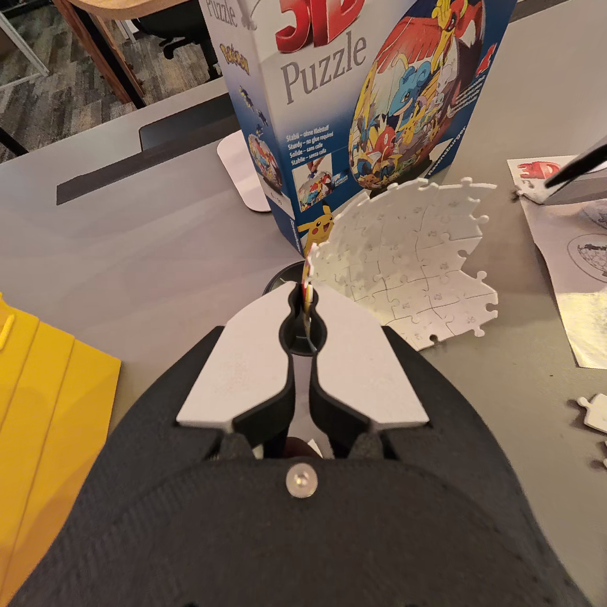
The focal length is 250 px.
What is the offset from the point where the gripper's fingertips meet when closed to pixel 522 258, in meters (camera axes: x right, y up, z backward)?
(0.180, 0.027, -0.067)

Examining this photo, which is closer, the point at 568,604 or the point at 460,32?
the point at 568,604

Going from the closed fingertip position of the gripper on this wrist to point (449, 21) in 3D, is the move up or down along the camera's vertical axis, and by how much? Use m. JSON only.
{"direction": "up", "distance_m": 0.157}

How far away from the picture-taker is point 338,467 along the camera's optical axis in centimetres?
5.1

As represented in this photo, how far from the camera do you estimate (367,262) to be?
0.562 feet

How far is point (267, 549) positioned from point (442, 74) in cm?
26.1

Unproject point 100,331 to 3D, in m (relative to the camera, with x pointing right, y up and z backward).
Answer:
(-0.194, -0.027, -0.243)

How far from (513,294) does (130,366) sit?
1.052 feet

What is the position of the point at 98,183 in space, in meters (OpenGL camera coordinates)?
(-0.285, 0.167, -0.355)

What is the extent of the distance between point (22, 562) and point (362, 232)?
25.2 centimetres

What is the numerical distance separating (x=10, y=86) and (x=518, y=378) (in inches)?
178.92

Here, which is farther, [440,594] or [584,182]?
[584,182]

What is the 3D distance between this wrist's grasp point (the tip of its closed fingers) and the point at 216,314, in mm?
121

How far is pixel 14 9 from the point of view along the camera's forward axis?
3283 millimetres

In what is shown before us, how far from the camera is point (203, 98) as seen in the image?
0.419 m

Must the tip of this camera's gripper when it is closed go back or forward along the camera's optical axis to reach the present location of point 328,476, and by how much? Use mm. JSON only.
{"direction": "back", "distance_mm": 93}

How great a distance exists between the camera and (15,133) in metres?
2.092

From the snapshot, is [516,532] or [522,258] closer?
[516,532]

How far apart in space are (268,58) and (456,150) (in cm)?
22.3

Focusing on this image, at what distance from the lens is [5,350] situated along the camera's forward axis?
0.137m

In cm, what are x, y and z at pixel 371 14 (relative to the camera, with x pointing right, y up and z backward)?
(3.3, 14.2, -12.5)

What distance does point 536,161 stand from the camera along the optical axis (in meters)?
0.253

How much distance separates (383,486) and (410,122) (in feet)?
0.771

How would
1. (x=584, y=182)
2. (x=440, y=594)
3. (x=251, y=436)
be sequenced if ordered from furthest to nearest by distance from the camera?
(x=584, y=182)
(x=251, y=436)
(x=440, y=594)

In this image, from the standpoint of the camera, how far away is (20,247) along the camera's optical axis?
320mm

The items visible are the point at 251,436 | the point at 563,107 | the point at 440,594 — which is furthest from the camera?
the point at 563,107

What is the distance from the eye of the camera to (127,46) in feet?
8.387
